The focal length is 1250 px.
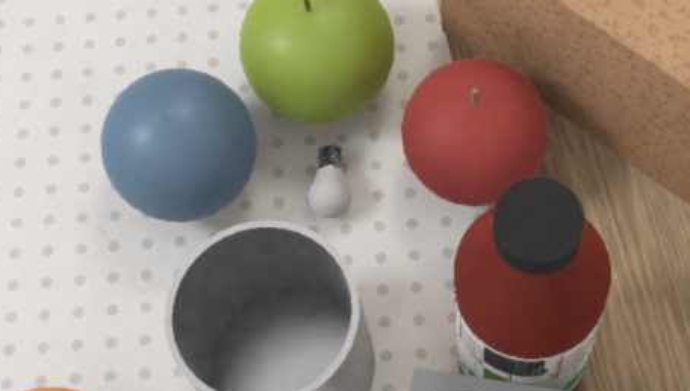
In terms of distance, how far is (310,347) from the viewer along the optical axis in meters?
0.572

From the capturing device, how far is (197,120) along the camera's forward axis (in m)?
0.551

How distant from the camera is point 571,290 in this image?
0.428m

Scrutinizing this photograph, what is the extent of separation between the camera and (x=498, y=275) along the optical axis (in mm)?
428

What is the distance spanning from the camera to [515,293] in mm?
427

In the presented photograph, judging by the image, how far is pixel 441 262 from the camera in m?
0.586

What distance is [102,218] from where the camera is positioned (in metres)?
0.612

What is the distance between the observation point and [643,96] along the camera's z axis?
530mm

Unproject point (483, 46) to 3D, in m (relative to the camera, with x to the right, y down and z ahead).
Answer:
(0.068, -0.073, 0.608)

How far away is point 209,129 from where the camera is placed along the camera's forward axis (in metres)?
0.552

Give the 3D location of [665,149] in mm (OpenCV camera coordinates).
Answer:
(144, -21, 554)
